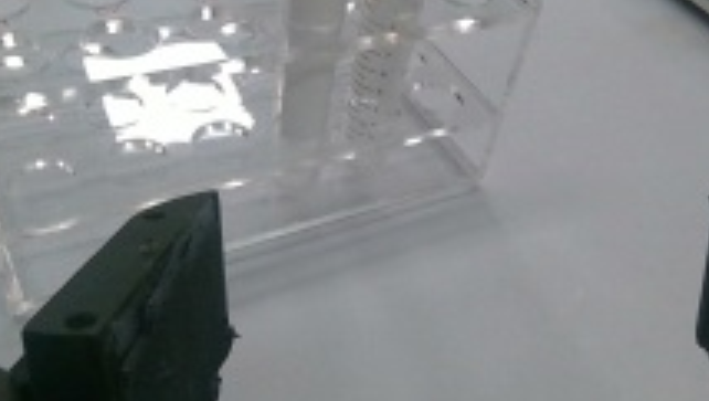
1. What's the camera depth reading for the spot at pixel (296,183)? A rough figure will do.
221 millimeters
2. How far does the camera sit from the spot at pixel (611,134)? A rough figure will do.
286 millimeters
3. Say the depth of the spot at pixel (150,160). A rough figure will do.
188 millimeters
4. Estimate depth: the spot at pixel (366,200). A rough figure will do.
239 millimeters
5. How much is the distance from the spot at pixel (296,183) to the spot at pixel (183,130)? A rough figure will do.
45 millimeters
